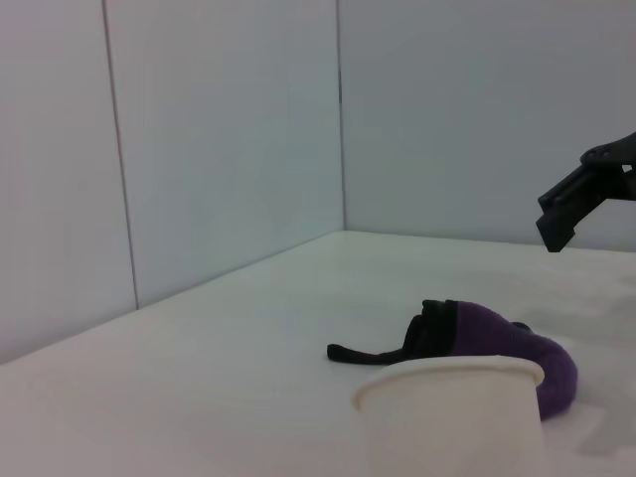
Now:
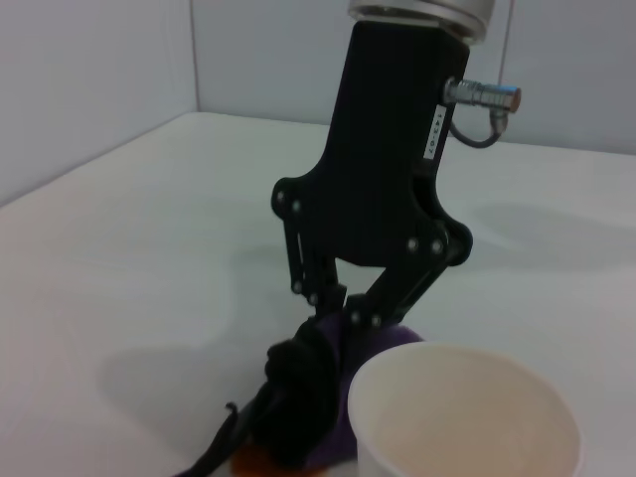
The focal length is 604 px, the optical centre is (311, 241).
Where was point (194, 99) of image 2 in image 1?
[342, 223]
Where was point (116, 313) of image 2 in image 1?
[236, 391]
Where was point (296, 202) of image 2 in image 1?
moved
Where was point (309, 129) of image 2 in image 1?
[452, 244]
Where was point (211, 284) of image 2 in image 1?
[330, 372]
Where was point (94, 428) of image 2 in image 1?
out of view
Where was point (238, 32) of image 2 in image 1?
[383, 156]
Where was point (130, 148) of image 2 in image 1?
[277, 258]
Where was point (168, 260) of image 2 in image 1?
[293, 349]
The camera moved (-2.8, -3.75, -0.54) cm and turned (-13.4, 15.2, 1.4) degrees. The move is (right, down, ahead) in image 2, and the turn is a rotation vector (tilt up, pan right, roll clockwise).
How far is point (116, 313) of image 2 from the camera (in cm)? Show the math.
In image 1: (236, 391)
Lens distortion: small
With the camera's turn undone = (236, 391) rotated by (13.4, -15.2, -1.4) degrees = (70, 255)
Shift in y = 255 - 313 = -58 px
Pixels from centre = 255 - 241 = 14 px
Depth = (focal length * move down - pixels from centre * move ahead) / shift = (604 * (-3.75) - 14 * (-0.54)) / (-58) = (-2265 - (-7.56)) / (-58) = -2257.44 / (-58) = 38.9 cm
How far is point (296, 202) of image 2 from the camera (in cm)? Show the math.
In image 1: it moved, so can't triangulate
Estimated depth ≈ 27.1 cm
